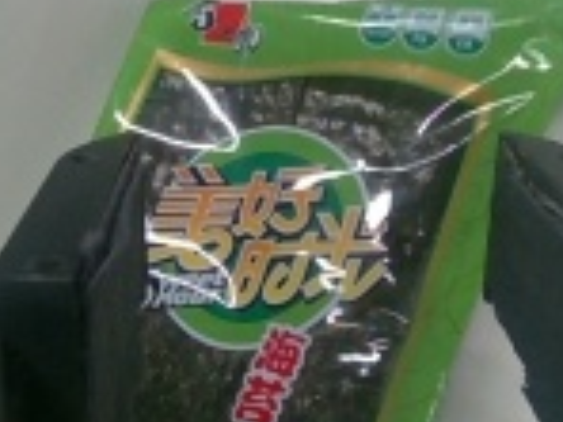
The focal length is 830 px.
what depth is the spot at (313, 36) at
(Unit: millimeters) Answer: 188 millimeters
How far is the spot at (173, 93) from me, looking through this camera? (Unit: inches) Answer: 7.8 inches
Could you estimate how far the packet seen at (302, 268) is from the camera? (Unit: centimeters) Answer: 16.8 centimeters
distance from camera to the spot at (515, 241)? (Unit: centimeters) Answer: 9.5 centimeters
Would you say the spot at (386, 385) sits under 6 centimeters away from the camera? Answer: No
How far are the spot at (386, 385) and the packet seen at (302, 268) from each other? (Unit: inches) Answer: 1.2 inches
